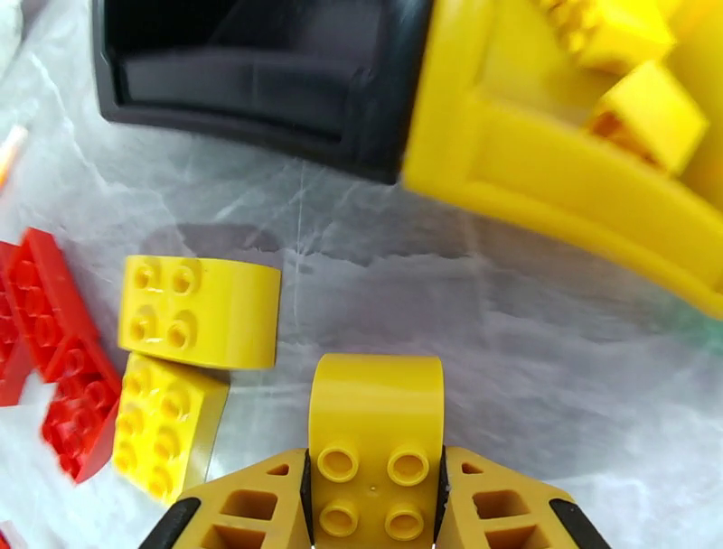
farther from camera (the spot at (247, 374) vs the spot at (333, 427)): spot at (247, 374)
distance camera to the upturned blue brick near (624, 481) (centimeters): Not in view.
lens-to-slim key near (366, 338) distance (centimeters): Not in frame.
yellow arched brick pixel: (375, 407)
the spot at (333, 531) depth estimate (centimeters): 8
